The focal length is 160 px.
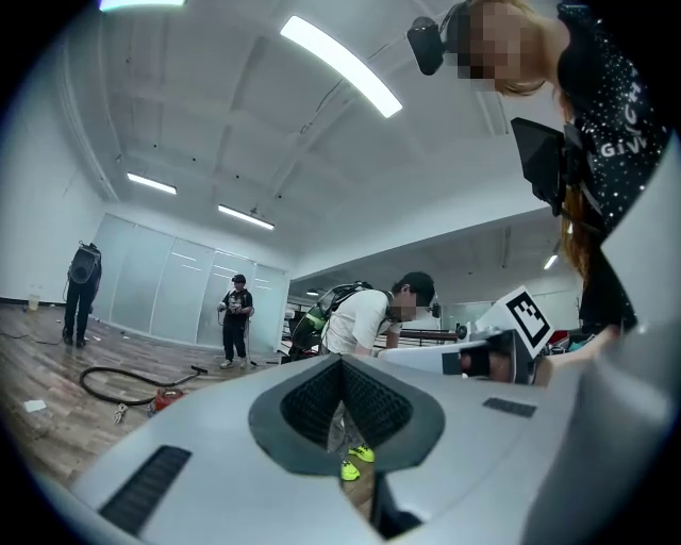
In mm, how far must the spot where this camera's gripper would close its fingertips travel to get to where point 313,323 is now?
1122

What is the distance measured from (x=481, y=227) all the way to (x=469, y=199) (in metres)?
0.393

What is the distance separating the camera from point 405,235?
2.173 metres

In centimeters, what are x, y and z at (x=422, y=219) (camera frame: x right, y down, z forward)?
(112.8, -72.4, 201.4)

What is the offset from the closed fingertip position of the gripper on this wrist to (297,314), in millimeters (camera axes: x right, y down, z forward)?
(-801, 719, 2715)

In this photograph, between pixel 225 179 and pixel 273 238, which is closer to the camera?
pixel 225 179

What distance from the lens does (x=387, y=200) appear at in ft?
8.565

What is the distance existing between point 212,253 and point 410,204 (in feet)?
15.009

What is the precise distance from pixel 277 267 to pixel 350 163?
343.2 centimetres

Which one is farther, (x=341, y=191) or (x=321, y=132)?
(x=341, y=191)

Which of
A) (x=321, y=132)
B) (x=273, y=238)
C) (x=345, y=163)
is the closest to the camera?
(x=321, y=132)

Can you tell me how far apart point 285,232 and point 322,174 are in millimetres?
2452

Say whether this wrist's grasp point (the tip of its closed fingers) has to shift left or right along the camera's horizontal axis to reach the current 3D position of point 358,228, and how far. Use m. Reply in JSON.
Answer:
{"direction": "right", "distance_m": 0.325}

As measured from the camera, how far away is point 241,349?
263.0cm

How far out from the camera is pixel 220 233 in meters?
3.676

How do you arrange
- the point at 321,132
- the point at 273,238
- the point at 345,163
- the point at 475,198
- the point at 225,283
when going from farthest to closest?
1. the point at 273,238
2. the point at 225,283
3. the point at 345,163
4. the point at 321,132
5. the point at 475,198

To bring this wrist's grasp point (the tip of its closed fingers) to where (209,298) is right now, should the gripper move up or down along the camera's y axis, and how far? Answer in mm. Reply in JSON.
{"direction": "down", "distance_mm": 596}

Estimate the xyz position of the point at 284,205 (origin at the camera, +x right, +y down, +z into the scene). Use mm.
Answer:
(-1480, -1750, 3927)

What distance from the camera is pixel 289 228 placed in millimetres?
4753

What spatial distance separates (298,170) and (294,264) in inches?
111.35

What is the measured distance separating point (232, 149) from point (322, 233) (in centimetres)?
279.6

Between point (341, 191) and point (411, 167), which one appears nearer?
point (411, 167)

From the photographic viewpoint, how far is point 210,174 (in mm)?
2762

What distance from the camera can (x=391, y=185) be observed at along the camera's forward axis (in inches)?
103.75

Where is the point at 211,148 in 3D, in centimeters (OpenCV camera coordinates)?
(-262.8, -251.7, 223.1)

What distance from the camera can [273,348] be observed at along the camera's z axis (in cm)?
411.9

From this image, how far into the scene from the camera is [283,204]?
153.17 inches
